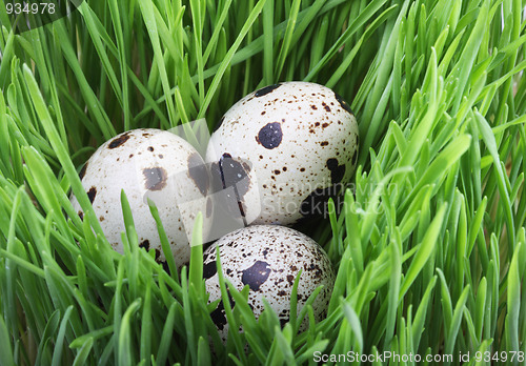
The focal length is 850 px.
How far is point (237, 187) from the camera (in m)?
0.164
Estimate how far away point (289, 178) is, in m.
0.161
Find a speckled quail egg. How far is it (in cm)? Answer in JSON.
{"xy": [283, 151], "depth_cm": 16.0}
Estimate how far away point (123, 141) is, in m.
0.160
